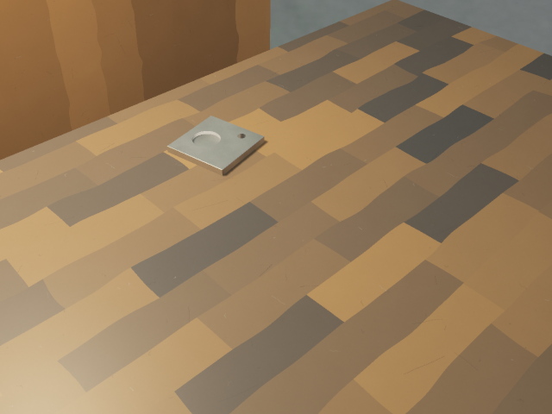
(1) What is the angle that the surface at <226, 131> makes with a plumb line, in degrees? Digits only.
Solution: 90
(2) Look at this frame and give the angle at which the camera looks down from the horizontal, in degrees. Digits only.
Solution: 40
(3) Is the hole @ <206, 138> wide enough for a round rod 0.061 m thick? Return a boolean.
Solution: False
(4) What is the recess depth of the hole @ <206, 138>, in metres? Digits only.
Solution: 0.005
